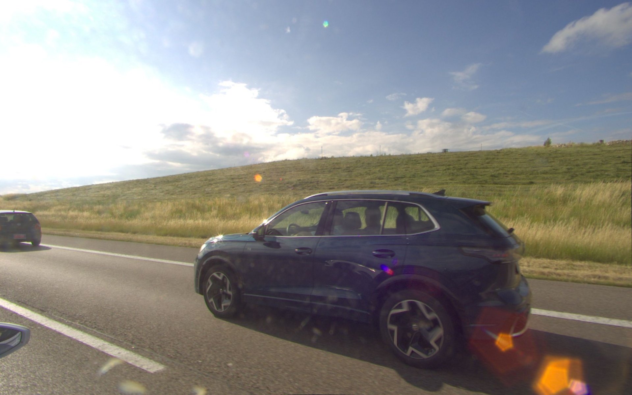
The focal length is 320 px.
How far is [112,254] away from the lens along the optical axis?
421 inches

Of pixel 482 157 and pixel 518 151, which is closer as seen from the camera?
pixel 482 157

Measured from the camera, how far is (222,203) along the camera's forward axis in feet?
120

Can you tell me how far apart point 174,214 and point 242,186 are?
22.6 meters

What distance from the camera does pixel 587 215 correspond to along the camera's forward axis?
59.4 feet

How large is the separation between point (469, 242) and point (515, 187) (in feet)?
108

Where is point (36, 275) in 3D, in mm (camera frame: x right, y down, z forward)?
(-6270, 1539, 7232)

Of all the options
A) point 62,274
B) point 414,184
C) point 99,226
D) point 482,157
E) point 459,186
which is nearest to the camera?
point 62,274

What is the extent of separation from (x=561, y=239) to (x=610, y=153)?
5149 cm

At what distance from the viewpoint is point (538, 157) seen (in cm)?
5085

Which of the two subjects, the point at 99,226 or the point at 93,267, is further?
the point at 99,226

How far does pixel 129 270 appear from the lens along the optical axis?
7878 millimetres

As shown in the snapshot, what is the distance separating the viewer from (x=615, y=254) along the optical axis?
899cm

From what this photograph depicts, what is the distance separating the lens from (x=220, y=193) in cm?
4955

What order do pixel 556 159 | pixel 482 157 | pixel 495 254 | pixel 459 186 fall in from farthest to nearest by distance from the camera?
pixel 482 157
pixel 556 159
pixel 459 186
pixel 495 254

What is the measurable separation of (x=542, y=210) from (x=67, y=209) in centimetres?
5185

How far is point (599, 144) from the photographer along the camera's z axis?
59768 millimetres

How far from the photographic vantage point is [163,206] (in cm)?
3909

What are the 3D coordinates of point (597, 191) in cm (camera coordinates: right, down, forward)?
(1926, -78, 2210)

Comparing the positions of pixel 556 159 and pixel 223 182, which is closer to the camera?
pixel 556 159

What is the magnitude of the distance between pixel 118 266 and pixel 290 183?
4248 cm

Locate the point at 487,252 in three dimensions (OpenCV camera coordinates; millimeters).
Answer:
(1466, 407, 2770)

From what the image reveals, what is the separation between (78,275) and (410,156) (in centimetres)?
7560
